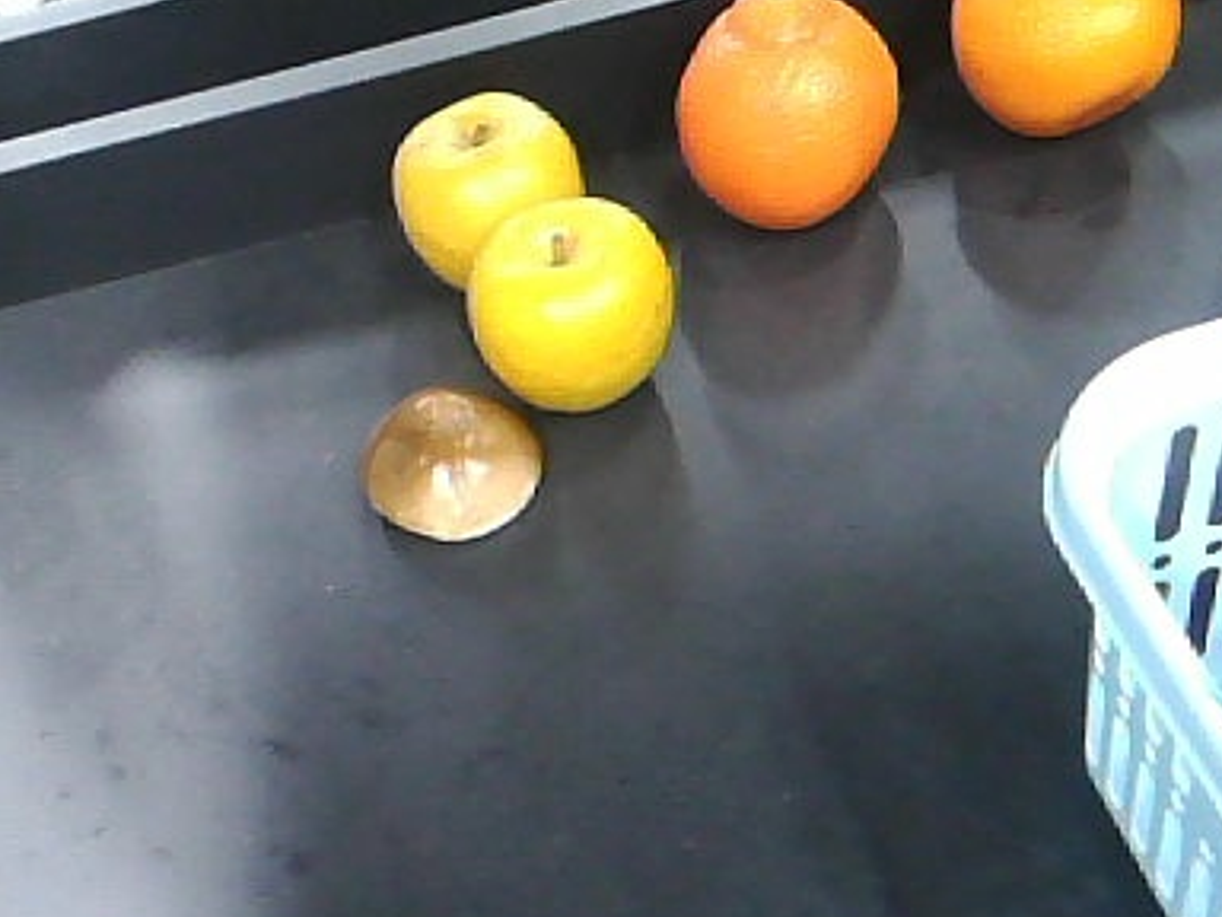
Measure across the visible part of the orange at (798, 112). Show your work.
Physical size ~ 8.9 cm
Endpoints: (690, 58), (884, 155)
Size in pixels = sqrt((884 - 690)**2 + (155 - 58)**2) = 217 px
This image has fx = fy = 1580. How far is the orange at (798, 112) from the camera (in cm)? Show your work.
Distance from the camera = focal length * physical size / size in pixels = 1580 * 8.9 / 217 = 64.8 cm
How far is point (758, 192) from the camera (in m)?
0.658
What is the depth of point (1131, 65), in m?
0.643
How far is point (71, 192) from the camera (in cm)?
70.3
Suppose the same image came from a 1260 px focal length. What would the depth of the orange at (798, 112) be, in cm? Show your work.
Distance from the camera = focal length * physical size / size in pixels = 1260 * 8.9 / 217 = 51.7 cm
